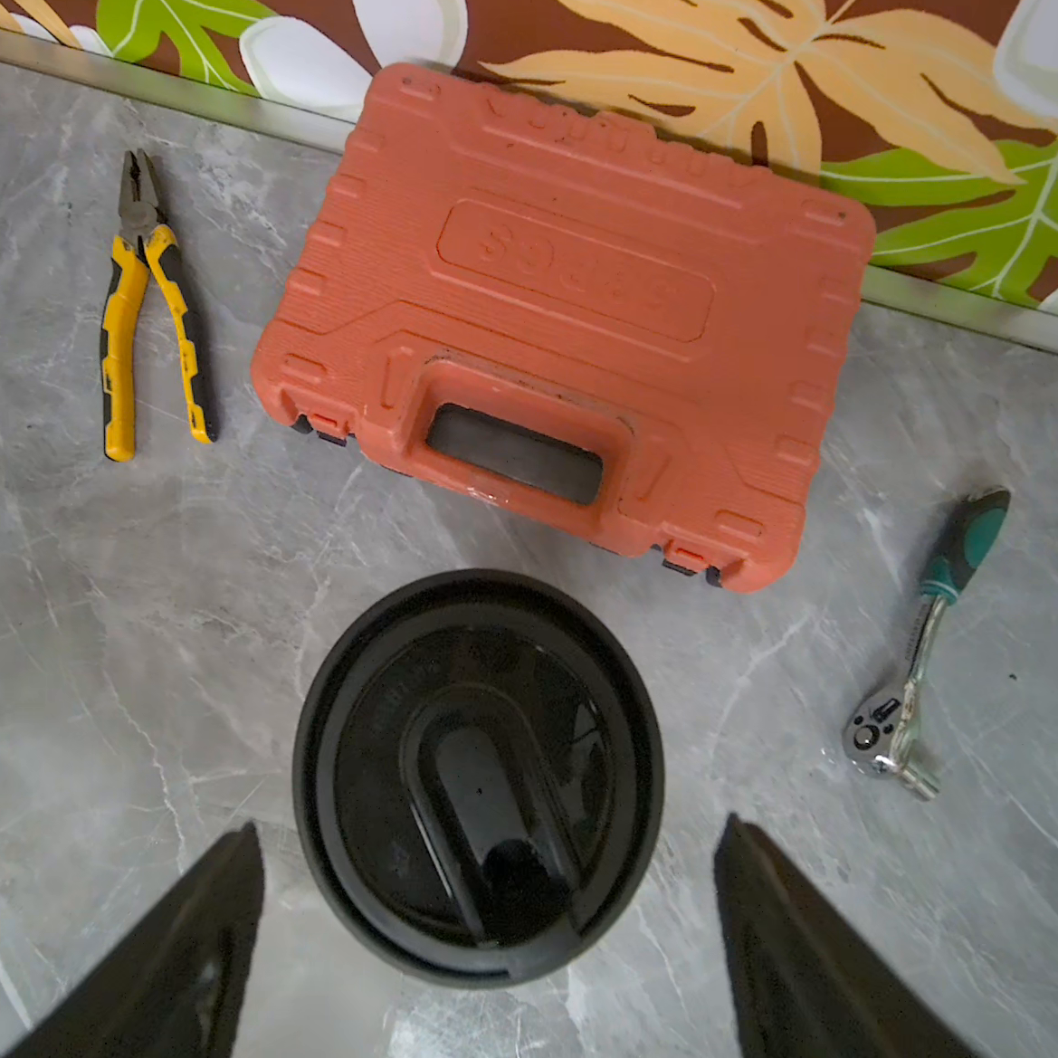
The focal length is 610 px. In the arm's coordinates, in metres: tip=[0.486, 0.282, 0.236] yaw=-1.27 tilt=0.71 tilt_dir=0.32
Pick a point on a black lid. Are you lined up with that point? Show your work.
Black lid: pixel (475, 767)
Where the gripper would land if it went straight down: (482, 816)
Offset right in the image: about -0.001 m
Offset up in the image: about 0.009 m
Image right, in the arm's axes = (cos(yaw), sin(yaw)) = (cos(-1.27), sin(-1.27)) = (0.296, -0.955)
Image up, in the arm's axes = (-sin(yaw), cos(yaw)) = (0.955, 0.296)
Move = offset right * image right + offset up * image up = -0.001 * (0.296, -0.955) + 0.009 * (0.955, 0.296) = (0.008, 0.004) m
Goal = tip + move = (0.486, 0.282) + (0.008, 0.004) = (0.494, 0.286) m
Length of the move = sqrt(0.008^2 + 0.004^2) = 0.009 m
Lined up (within 0.02 m)? 0.009 < 0.02, so yes
